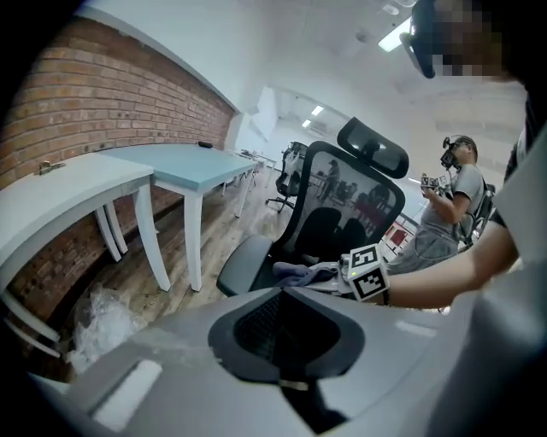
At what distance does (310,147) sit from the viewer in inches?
18.47

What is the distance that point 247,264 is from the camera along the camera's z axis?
305 mm

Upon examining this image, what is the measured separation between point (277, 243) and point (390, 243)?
290.1 centimetres

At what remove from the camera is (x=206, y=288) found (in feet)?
2.542

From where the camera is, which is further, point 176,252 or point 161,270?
point 176,252

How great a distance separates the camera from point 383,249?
7.311 ft

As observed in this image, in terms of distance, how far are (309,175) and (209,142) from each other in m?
1.785

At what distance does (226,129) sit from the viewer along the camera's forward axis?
1790 mm

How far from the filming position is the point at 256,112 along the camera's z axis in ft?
6.344

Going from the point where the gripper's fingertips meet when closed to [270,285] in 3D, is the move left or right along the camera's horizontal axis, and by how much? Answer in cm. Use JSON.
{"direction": "left", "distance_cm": 3.8}

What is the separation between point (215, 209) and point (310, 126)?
16.540ft

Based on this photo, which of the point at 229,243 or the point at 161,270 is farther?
the point at 229,243

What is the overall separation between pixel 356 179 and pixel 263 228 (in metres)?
1.338

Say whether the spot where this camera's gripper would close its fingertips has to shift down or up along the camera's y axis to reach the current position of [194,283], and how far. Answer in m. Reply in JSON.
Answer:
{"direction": "down", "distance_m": 0.331}

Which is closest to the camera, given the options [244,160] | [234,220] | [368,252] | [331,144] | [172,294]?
[368,252]

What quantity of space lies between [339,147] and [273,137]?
17.229 ft

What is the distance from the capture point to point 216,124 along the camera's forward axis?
1468mm

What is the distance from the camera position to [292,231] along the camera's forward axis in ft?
1.770

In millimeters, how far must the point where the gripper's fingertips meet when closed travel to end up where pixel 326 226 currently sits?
460

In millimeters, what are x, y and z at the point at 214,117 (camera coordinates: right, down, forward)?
(-846, -1413, 1341)

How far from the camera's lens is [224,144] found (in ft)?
6.567

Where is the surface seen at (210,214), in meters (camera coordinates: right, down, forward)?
(-0.845, -0.099, 1.507)

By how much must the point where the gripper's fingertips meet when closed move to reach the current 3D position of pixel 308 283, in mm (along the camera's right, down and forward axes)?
(54, 74, 139)

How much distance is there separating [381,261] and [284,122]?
5.798 metres

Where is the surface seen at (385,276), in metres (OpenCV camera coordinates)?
(0.184, 0.092, 0.173)

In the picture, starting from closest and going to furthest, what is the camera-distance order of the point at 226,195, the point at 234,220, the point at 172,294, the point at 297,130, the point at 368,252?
the point at 368,252
the point at 172,294
the point at 234,220
the point at 226,195
the point at 297,130

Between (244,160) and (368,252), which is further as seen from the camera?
(244,160)
